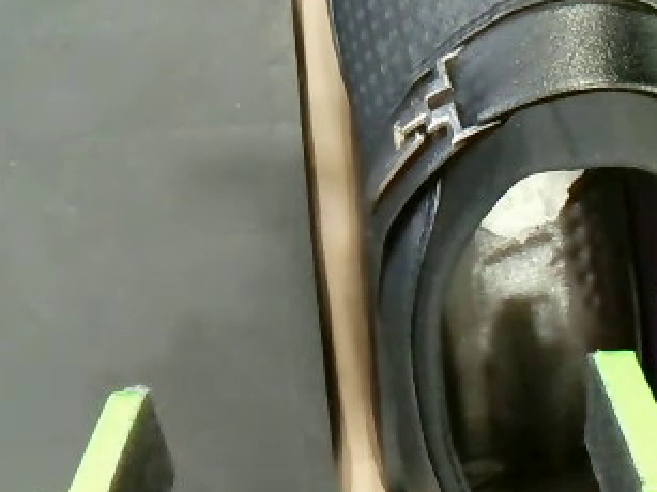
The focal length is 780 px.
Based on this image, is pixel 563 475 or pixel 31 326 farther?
pixel 31 326

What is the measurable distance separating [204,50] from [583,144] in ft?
0.41

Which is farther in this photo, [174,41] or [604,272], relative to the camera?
[174,41]

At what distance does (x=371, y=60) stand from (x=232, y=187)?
0.07m

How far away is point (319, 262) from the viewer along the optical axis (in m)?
0.24

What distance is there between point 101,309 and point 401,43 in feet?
0.42

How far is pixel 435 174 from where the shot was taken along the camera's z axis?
15.4 cm

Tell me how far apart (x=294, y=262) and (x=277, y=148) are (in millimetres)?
34

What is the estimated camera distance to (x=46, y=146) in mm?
227

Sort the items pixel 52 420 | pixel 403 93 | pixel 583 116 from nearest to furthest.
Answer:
pixel 583 116, pixel 403 93, pixel 52 420

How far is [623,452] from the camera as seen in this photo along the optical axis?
0.369ft

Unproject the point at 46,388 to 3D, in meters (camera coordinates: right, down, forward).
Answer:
(-0.093, 0.048, 0.244)

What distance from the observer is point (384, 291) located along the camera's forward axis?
17.5 centimetres

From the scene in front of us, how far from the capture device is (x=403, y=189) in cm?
16.1

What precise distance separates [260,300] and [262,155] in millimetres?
44

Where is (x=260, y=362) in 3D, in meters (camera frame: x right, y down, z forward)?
(-0.021, 0.037, 0.240)

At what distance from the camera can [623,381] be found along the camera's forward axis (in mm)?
126

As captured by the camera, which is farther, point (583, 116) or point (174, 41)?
point (174, 41)

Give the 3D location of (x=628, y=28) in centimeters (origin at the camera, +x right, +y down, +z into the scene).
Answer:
(6.0, -4.2, 14.2)

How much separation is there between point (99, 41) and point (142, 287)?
7.6 centimetres

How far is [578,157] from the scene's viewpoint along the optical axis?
0.13 metres

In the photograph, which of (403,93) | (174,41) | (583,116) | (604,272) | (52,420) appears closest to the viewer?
(583,116)

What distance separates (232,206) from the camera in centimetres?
23.0
